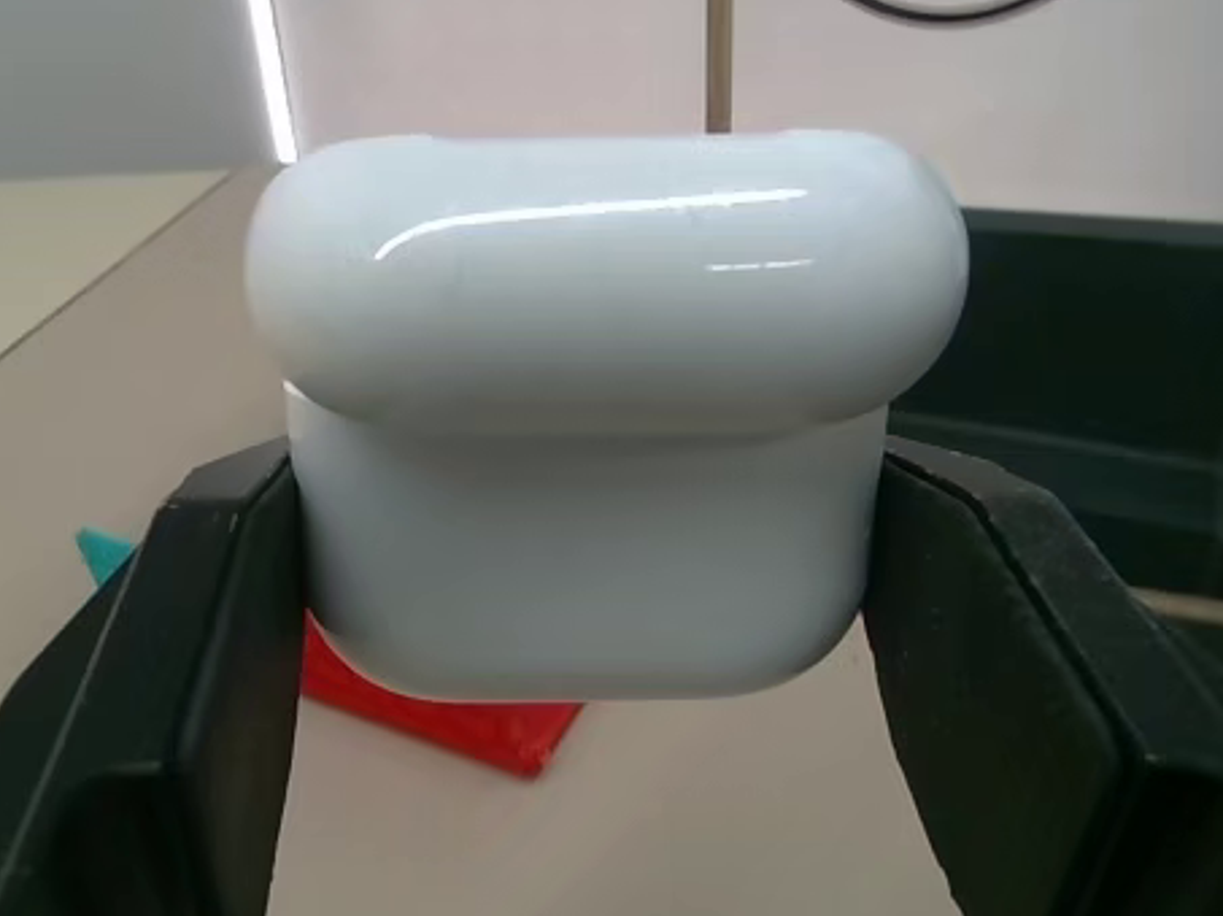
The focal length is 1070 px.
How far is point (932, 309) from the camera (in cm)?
7.2
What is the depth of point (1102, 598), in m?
0.068
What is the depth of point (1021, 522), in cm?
7.7
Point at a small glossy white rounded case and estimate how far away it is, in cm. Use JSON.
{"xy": [592, 371], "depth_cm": 7.4}
